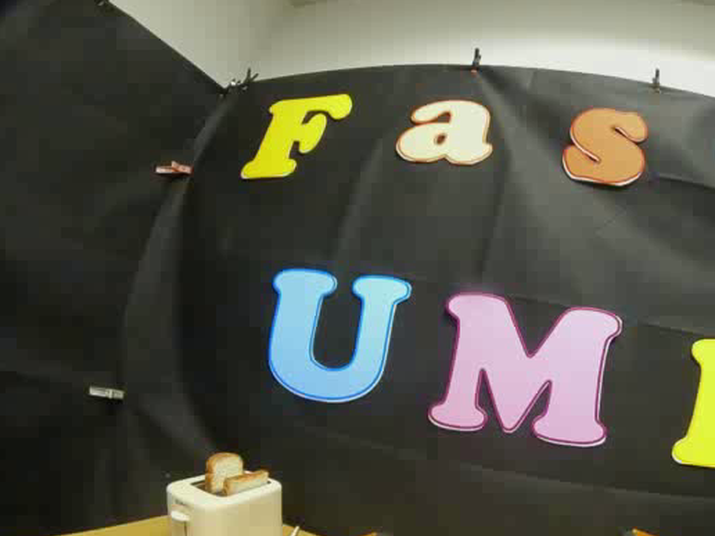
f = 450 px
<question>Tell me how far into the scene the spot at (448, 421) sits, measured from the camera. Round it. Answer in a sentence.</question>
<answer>From where the picture was taken, the spot at (448, 421) is about 80 cm away.</answer>
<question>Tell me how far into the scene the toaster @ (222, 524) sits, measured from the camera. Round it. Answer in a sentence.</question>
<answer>From where the picture was taken, the toaster @ (222, 524) is about 57 cm away.</answer>
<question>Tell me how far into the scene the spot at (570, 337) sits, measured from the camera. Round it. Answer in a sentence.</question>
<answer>From where the picture was taken, the spot at (570, 337) is about 77 cm away.</answer>
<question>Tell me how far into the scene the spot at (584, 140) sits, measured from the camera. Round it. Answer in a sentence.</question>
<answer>From where the picture was taken, the spot at (584, 140) is about 95 cm away.</answer>
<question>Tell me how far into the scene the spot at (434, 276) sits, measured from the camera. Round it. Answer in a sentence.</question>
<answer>From where the picture was taken, the spot at (434, 276) is about 92 cm away.</answer>
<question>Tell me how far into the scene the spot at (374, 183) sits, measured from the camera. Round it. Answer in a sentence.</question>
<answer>From where the picture was taken, the spot at (374, 183) is about 108 cm away.</answer>
